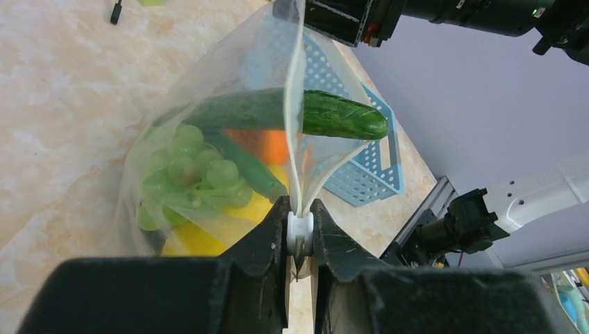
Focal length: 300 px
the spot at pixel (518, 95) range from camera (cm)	68.5
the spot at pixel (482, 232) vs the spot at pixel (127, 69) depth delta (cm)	12.7
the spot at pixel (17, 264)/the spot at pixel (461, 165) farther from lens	spot at pixel (461, 165)
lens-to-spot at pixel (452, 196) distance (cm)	79.6
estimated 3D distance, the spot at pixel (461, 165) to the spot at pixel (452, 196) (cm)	8.6
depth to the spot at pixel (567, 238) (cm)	69.6
